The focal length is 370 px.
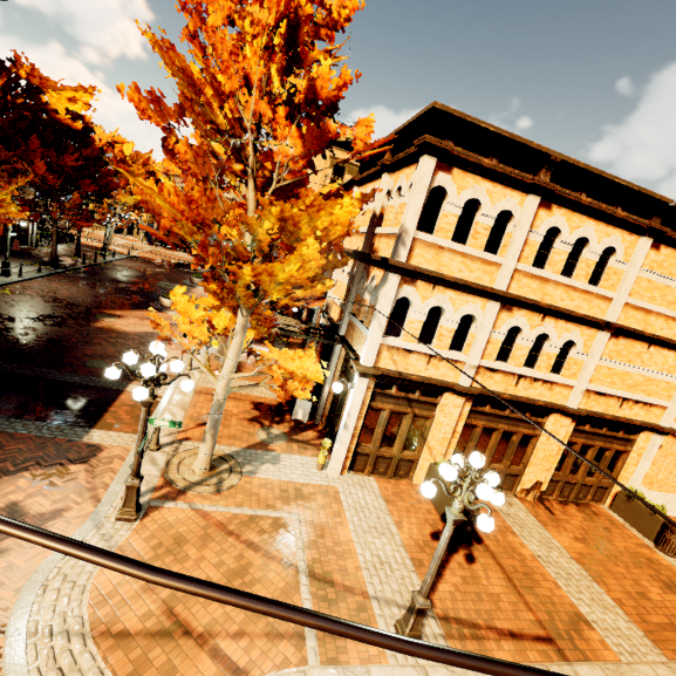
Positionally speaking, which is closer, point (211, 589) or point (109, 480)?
point (211, 589)

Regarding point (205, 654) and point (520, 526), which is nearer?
point (205, 654)

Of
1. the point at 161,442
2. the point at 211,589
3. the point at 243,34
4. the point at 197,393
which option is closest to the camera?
the point at 211,589

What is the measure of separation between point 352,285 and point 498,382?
5468 mm

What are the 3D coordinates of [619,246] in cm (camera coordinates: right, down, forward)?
(790, -257, 1053)

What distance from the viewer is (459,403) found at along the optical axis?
10.8 metres

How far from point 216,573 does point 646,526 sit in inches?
524

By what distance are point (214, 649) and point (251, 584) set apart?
1.19 m

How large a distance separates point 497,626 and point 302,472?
5484 mm

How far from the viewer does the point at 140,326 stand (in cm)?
1880

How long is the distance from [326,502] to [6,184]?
20.5m

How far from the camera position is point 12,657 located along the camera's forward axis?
494cm

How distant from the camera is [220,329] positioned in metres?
9.08

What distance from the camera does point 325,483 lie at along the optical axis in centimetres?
1024

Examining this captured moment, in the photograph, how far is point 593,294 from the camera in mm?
10828

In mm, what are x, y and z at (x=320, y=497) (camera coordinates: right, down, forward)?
(-455, 4106, 9659)

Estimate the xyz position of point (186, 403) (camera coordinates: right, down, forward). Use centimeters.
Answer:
(-499, 216, 1238)

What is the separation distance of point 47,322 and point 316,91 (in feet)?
52.0

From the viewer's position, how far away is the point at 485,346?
34.8ft

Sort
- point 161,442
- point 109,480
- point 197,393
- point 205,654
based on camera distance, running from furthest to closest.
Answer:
point 197,393, point 161,442, point 109,480, point 205,654

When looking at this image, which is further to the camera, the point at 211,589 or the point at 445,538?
the point at 445,538

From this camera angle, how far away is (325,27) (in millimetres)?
13478

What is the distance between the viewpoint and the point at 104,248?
33352 millimetres
